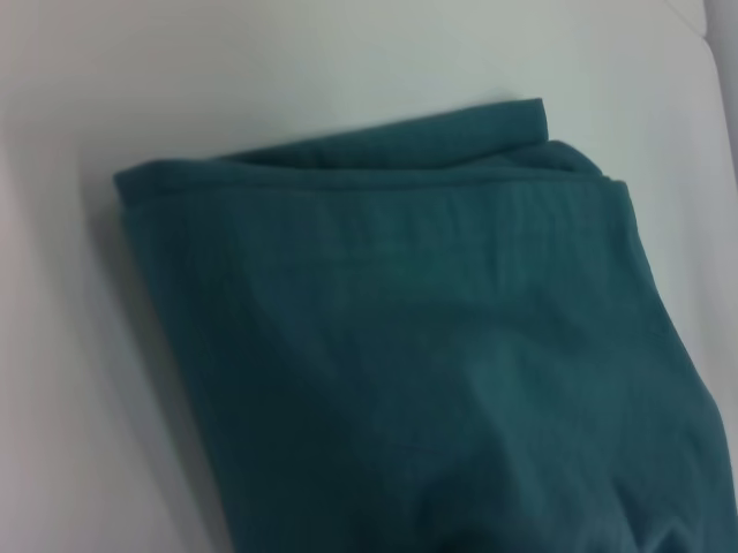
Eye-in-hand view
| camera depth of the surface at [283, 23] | 23.1 centimetres |
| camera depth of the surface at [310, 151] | 23.0 centimetres |
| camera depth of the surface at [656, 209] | 48.1 centimetres |
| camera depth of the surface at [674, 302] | 47.8 centimetres |
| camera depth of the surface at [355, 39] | 25.8 centimetres |
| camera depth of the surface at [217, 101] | 20.5 centimetres |
